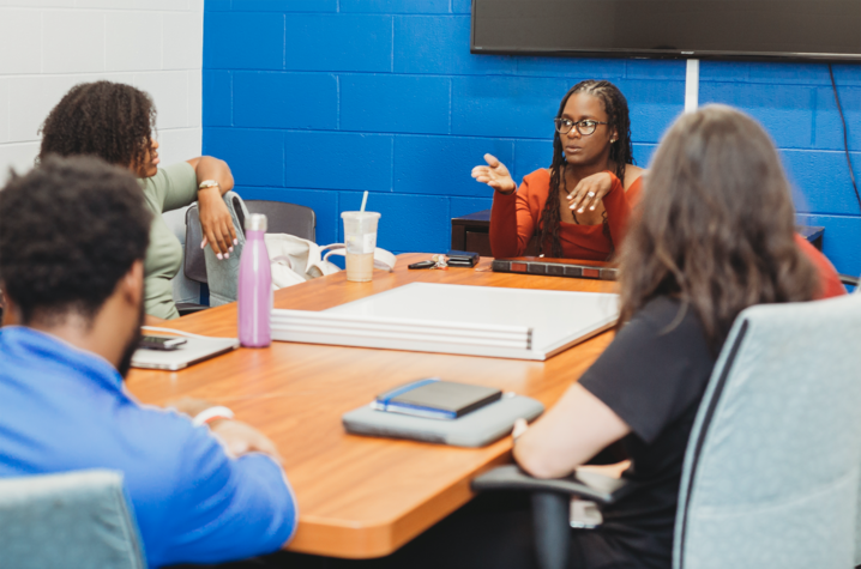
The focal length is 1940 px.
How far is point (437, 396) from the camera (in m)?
3.49
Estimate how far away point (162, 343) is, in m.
4.41
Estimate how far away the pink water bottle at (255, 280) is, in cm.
450.6
